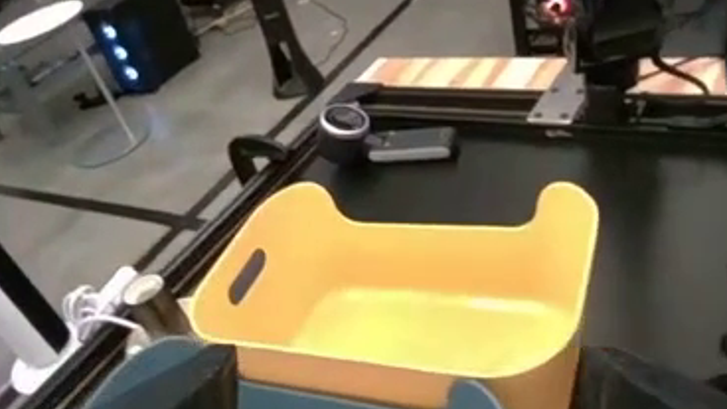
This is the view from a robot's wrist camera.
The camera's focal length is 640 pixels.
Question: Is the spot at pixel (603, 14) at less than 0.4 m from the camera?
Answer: no

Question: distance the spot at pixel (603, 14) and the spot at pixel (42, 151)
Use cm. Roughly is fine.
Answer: 346 cm

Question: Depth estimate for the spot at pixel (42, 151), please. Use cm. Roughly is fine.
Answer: 346 cm

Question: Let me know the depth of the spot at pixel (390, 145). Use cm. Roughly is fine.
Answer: 80 cm

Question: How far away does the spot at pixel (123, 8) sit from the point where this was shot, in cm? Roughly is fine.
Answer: 359 cm

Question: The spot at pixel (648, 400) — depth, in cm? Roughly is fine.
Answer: 8 cm

